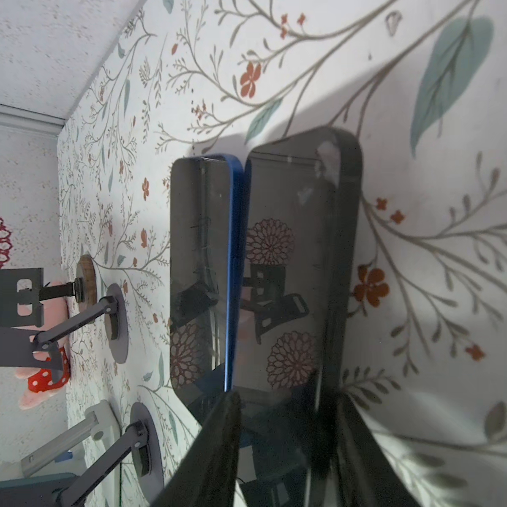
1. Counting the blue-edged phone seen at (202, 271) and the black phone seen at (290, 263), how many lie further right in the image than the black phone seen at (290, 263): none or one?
None.
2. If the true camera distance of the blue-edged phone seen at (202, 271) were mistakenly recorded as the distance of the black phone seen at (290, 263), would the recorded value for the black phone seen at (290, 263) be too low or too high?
Too high.
